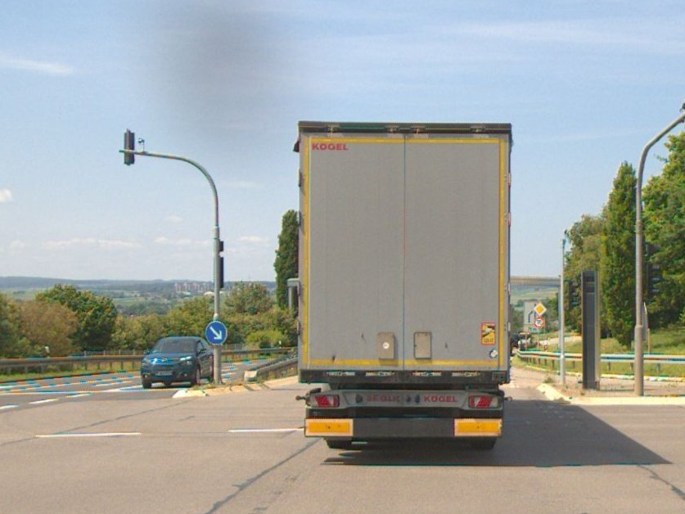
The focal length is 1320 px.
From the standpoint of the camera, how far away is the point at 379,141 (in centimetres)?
1556

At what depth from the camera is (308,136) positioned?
15.5 meters

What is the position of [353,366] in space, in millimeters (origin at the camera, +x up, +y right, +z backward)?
(-1204, 132, -15325)

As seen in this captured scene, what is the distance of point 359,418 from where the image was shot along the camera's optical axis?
16243 mm

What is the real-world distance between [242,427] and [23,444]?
462 cm

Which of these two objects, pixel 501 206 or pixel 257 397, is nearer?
pixel 501 206

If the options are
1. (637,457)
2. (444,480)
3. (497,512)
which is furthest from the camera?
(637,457)

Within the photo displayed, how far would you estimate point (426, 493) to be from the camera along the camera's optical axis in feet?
43.4

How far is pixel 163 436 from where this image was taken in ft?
69.0

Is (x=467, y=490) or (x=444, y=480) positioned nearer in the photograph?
(x=467, y=490)

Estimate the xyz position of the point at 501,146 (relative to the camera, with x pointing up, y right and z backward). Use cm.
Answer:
(120, 180, -1504)

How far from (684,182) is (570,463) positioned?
178ft

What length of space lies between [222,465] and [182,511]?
14.2ft

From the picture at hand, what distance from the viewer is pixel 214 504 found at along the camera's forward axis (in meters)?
12.4

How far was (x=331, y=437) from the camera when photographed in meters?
15.4

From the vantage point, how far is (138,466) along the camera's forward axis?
1623cm

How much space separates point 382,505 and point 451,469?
3.58 m

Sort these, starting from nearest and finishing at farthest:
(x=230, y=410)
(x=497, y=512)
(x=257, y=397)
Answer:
1. (x=497, y=512)
2. (x=230, y=410)
3. (x=257, y=397)

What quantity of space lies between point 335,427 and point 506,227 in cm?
298

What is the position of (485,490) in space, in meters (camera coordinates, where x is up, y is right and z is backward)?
(-2.27, 1.46, -13.32)

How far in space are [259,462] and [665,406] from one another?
16.2 m

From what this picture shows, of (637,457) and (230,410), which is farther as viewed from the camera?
(230,410)

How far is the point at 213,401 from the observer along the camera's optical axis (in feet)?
105
